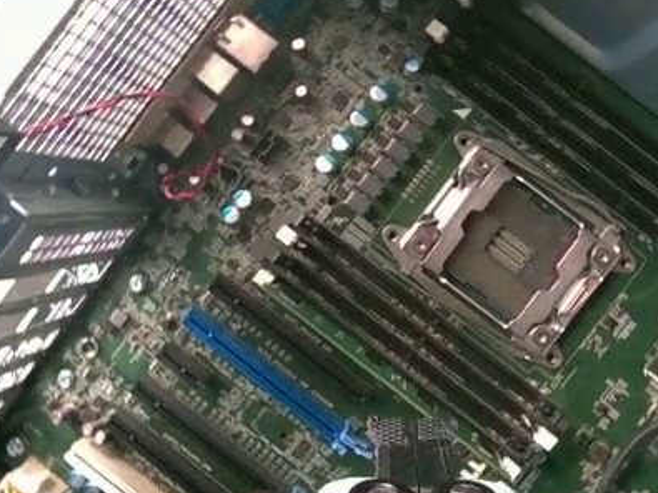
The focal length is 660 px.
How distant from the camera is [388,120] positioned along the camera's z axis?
31.0 centimetres

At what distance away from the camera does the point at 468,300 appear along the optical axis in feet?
0.999

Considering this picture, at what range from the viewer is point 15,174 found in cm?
23.3

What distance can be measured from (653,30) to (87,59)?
0.204 m

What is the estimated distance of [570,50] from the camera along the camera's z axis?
0.983 feet

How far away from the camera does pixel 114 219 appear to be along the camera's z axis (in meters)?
0.285

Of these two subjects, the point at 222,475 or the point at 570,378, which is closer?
the point at 570,378

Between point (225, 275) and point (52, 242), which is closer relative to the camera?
point (52, 242)

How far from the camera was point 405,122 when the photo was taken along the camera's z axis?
30.5 cm

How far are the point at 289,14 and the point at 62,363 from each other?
0.673 ft

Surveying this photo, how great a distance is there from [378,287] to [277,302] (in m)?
0.050

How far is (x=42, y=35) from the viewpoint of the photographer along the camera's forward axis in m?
0.169

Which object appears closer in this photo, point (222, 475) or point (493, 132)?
point (493, 132)

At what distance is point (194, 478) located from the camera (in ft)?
1.065

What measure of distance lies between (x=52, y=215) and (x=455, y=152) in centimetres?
17.7

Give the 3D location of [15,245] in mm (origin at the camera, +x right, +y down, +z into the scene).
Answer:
(-102, -1, 222)

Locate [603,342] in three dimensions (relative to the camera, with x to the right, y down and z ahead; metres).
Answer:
(0.130, 0.046, 0.306)

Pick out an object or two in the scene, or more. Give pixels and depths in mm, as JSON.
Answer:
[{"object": "socket", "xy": [508, 250], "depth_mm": 306}]
